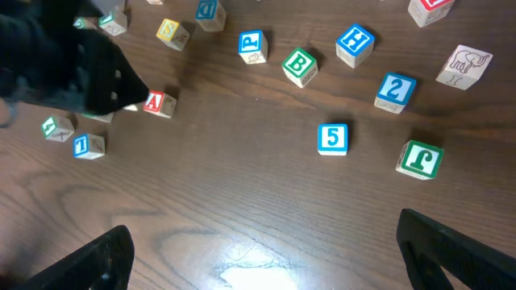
[request] In OpenGL-style texture coordinates with v = 0 at the bottom of the image, which has the greater v, the elephant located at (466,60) or the blue-lettered block located at (332,139)?
[A] the elephant
[B] the blue-lettered block
[reply] [A]
[request] To approach the elephant from its side facing away from the gripper, should you come in from the right or left, in the camera's view?
[A] right
[B] left
[reply] [A]
[request] Facing the camera, which way do I nudge the blue-lettered block located at (332,139) so it gets nearer the elephant, my left or right?
[A] left
[B] right
[reply] [A]
